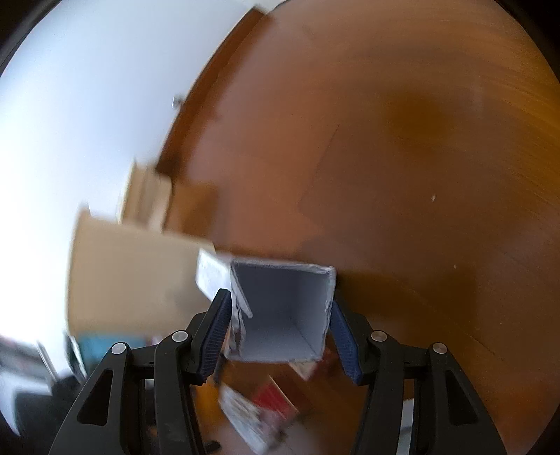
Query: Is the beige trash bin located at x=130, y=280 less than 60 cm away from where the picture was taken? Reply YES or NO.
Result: YES
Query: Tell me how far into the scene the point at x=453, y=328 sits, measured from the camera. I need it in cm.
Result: 11 cm
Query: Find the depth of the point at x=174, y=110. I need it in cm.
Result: 80 cm
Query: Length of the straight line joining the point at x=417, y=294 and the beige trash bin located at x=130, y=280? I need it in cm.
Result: 36 cm
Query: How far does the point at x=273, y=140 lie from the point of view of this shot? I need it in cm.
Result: 31 cm
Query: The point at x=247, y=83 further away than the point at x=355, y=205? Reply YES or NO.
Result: YES
